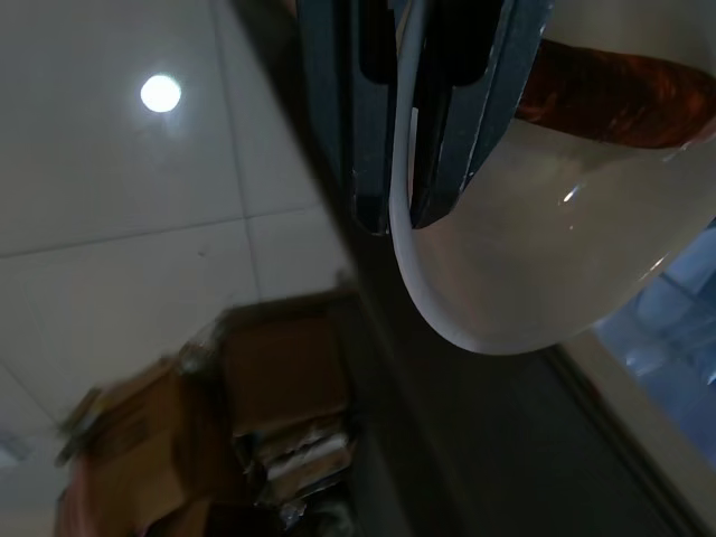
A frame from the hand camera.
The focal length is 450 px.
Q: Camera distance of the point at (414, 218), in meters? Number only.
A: 0.091
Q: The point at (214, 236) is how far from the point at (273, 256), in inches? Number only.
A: 5.1
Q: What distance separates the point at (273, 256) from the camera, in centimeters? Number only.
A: 93.7
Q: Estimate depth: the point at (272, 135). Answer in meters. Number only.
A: 0.787
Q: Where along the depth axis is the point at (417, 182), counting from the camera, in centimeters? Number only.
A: 8.7
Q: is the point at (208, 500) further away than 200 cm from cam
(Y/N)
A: N
